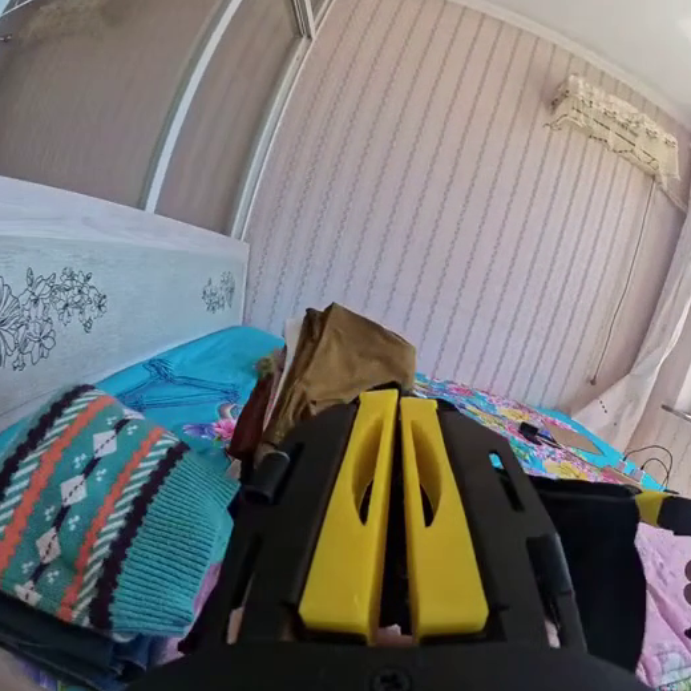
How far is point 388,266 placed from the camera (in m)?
2.560

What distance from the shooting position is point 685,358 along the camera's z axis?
2.073m

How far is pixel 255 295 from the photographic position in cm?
266.9

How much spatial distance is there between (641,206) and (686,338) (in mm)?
1129

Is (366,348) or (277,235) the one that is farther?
(277,235)

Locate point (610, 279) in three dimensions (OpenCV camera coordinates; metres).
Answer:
(2.030, -0.574, 2.431)

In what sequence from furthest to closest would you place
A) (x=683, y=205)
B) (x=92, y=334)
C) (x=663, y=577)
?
(x=683, y=205) > (x=92, y=334) > (x=663, y=577)

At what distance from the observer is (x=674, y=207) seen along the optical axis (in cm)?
228.1

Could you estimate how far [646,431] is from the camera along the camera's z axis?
2253mm

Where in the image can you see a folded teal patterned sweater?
[95, 524]

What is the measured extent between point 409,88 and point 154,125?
1824mm

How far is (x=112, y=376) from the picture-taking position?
129.5 centimetres

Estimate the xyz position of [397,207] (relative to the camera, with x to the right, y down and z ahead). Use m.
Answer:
(0.340, -0.955, 2.500)

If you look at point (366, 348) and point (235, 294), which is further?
point (235, 294)

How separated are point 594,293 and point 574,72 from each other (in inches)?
72.85

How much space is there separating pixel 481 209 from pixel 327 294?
123.8 centimetres

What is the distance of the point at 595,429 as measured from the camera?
238.4 cm

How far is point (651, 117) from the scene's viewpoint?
2.174m
